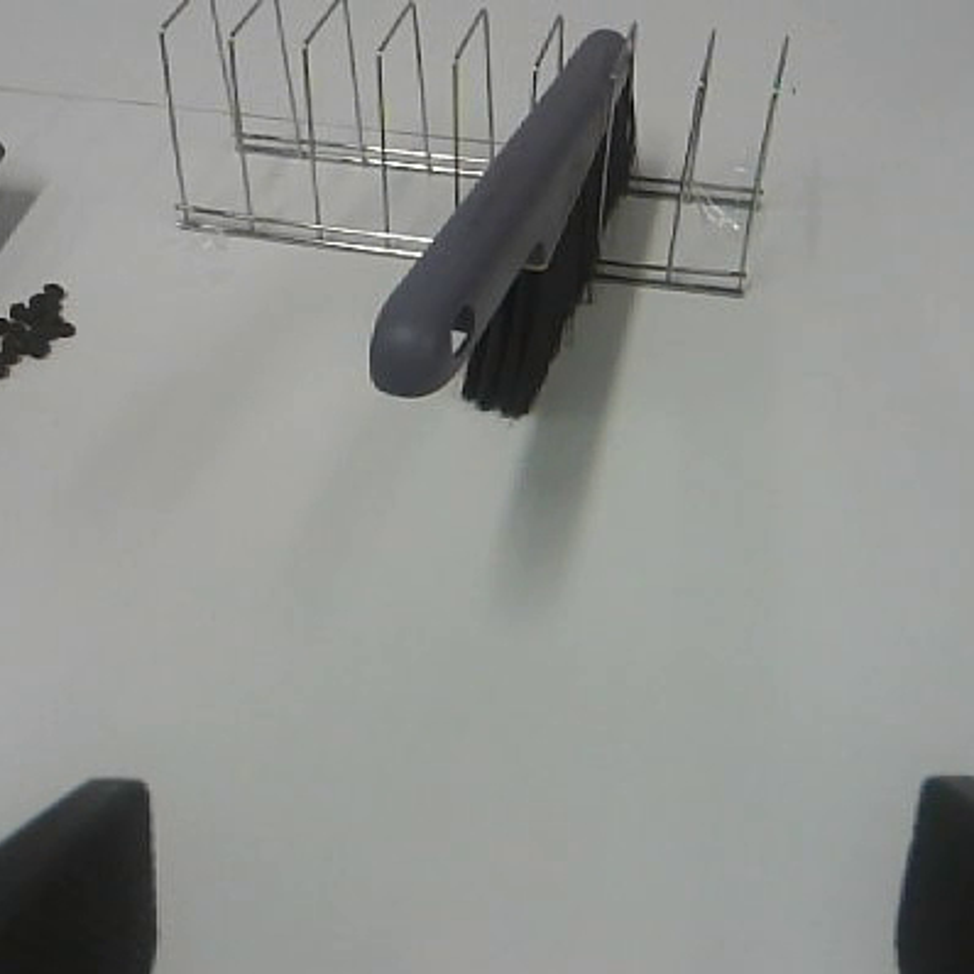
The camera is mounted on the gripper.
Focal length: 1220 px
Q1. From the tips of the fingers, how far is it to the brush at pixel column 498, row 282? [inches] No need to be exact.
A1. 13 in.

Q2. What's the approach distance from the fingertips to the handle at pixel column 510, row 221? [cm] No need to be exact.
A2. 35 cm.

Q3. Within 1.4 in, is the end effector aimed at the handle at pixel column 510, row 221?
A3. Yes.

